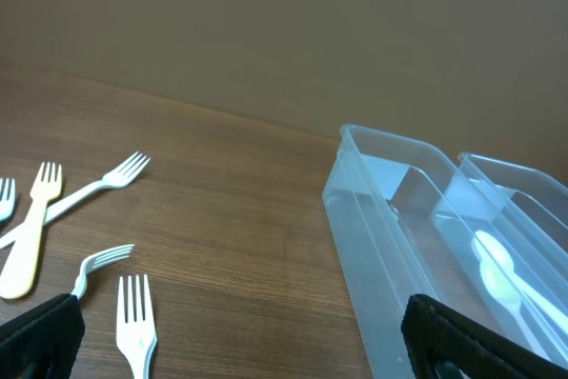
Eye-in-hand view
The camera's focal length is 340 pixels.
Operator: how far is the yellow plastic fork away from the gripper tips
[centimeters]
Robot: ~23.0 centimeters
